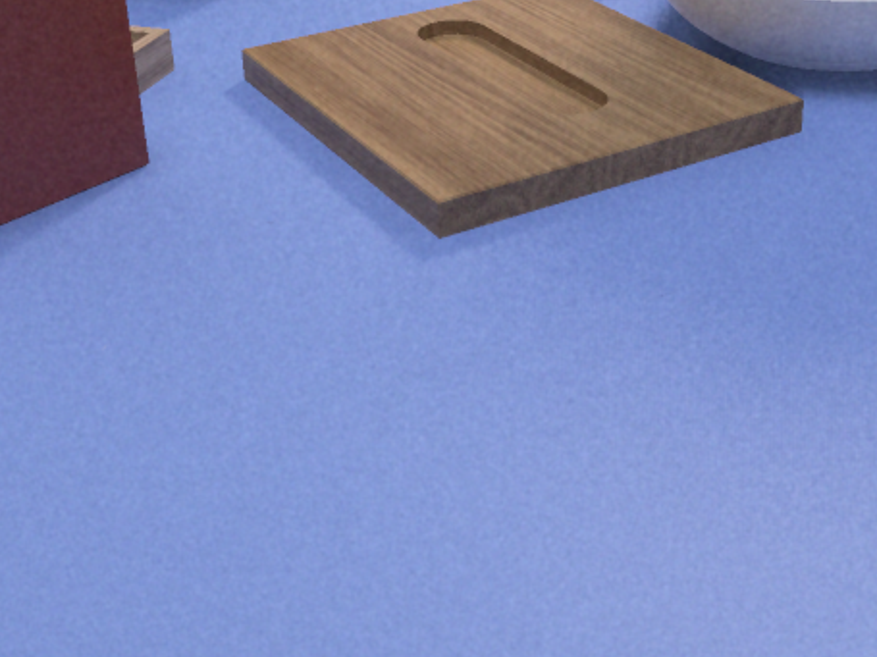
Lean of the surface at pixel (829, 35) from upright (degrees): 26 degrees
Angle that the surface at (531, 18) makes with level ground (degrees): 0 degrees
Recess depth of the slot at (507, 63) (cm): 0.5 centimeters
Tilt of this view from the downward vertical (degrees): 59 degrees
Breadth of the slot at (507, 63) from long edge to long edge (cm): 2.1 centimeters
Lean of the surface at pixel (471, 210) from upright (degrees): 0 degrees
